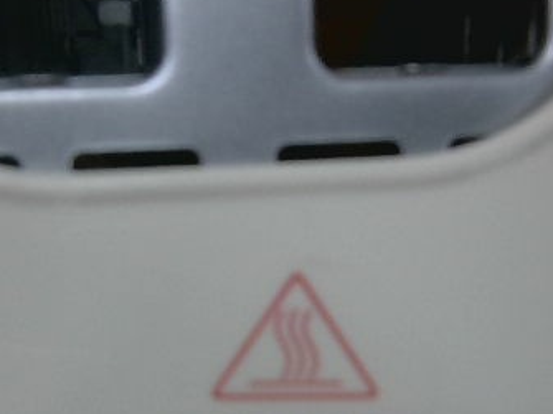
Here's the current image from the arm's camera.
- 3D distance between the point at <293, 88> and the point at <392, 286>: 1.2 inches
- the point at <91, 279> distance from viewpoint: 3.9 inches
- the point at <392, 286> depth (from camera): 3.9 inches
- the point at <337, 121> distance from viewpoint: 4.1 inches
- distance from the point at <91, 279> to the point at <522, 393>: 2.3 inches
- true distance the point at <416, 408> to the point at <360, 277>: 0.7 inches
